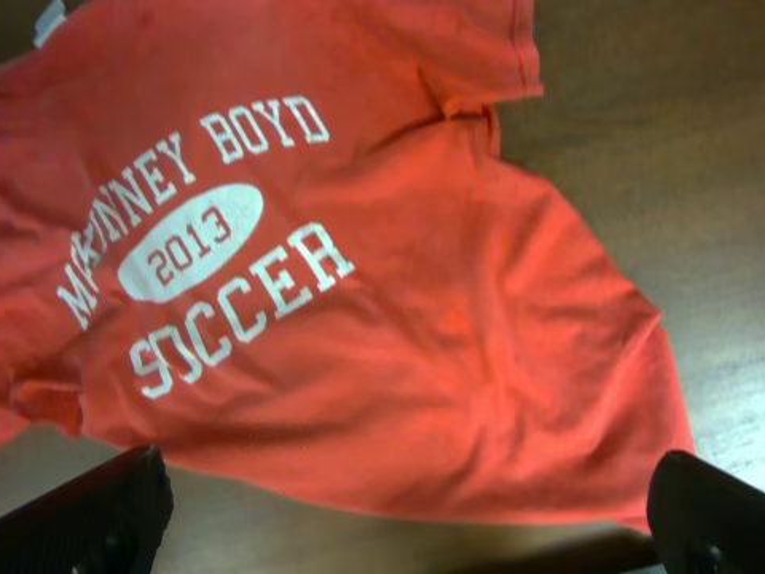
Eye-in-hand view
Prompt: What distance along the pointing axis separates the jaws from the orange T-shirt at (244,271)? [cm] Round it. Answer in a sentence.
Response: The approach-axis offset between the TCP and the orange T-shirt at (244,271) is 32 cm.

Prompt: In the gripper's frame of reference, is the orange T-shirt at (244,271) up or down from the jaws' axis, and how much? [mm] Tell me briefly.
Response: Move the gripper 95 mm down.

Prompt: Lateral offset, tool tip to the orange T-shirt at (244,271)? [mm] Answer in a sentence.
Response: The off-center distance of the orange T-shirt at (244,271) from the gripper centerline is 137 mm to the left.

